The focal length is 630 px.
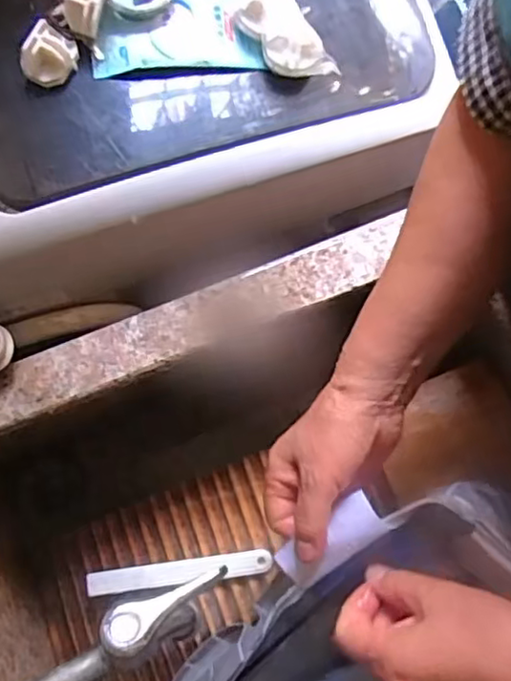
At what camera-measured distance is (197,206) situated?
42.6 centimetres

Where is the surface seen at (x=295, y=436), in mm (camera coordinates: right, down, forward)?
(27, 63, 418)

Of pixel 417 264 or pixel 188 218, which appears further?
pixel 188 218

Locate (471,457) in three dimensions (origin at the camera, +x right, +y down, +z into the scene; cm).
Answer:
(18.0, 9.8, 52.8)

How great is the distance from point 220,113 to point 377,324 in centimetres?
17.3

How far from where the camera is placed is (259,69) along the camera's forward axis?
0.42 m

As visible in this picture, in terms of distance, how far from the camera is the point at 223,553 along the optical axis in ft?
1.81

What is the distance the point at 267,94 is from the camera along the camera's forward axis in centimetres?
42.6

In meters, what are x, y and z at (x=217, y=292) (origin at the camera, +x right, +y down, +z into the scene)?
(-0.028, -0.034, 0.456)

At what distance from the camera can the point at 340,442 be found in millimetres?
388

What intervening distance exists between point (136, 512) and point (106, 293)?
0.21 metres

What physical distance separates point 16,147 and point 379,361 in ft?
0.87

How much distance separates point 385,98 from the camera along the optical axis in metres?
0.44

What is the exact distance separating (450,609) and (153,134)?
33.7 cm

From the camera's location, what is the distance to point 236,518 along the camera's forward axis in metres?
0.56

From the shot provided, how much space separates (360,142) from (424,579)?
286 mm

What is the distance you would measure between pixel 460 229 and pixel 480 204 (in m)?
0.02

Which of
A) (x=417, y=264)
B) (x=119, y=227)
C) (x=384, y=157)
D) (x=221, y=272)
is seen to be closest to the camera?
(x=417, y=264)

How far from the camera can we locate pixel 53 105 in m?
0.41

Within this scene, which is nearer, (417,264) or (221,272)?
(417,264)

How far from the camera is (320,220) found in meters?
0.51

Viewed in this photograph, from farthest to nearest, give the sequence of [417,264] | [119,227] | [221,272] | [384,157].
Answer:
[221,272] → [384,157] → [119,227] → [417,264]
